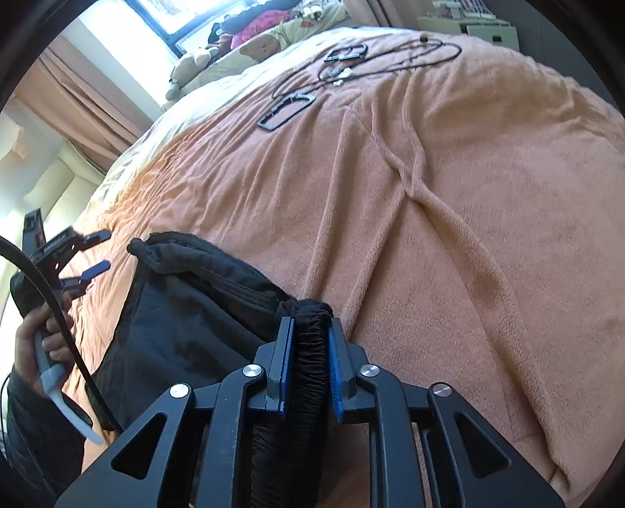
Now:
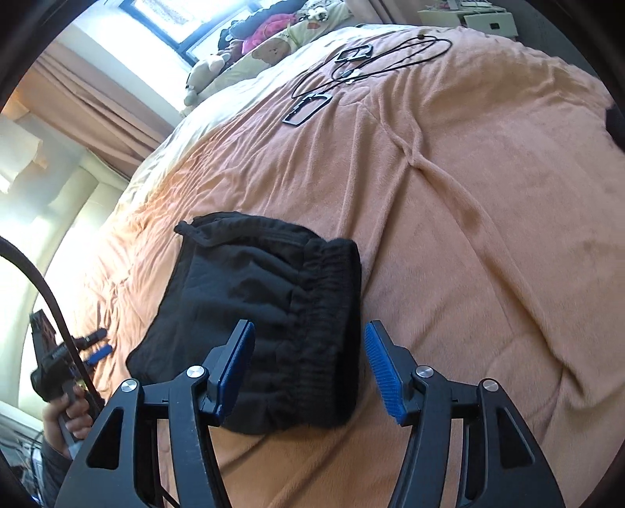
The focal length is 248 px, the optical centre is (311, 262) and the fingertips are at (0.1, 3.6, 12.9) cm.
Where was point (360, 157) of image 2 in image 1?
[343, 178]
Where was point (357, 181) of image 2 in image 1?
[336, 213]
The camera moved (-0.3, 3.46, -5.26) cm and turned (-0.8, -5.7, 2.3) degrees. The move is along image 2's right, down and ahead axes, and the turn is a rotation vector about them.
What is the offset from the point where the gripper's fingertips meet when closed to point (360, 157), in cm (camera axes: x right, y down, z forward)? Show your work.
Same point in image 1: (343, 178)
Lens distortion: too large to triangulate
Estimated depth ≈ 21.7 cm
Right of the camera ≈ 4.6 cm
Down from the camera ≈ -10.0 cm
From the fingertips = (right, down, depth) - fingertips = (4.6, -10.0, 21.7) - (0.1, 3.6, 12.9) = (4.5, -13.6, 8.8) cm
Between the fingers? no
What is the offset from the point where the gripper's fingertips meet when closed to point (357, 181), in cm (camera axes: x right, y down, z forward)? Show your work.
Same point in image 1: (336, 213)
Lens distortion: too large to triangulate
Estimated depth ≈ 20.6 cm
Right of the camera ≈ 4.0 cm
Down from the camera ≈ -7.1 cm
From the fingertips = (right, down, depth) - fingertips = (4.0, -7.1, 20.6) - (0.1, 3.6, 12.9) = (3.9, -10.7, 7.7) cm
Between the fingers? no
